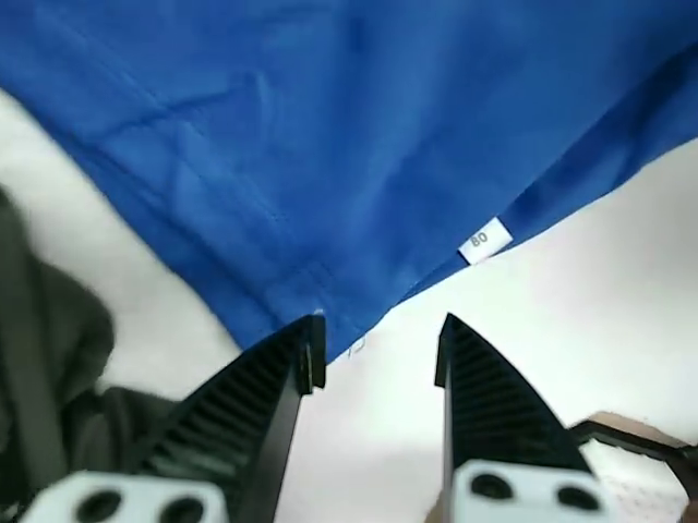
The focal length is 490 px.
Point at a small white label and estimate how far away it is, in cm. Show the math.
Pixel: (485, 241)
Edges: (465, 260), (504, 228)
Size in pixels = sqrt((504 - 465)**2 + (260 - 228)**2) = 50 px
Physical size ~ 1.6 cm
Distance = focal length * physical size / size in pixels = 490 * 1.6 / 50 = 15.7 cm
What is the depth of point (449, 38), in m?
0.130
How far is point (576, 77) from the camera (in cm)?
13.4
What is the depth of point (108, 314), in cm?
16.2
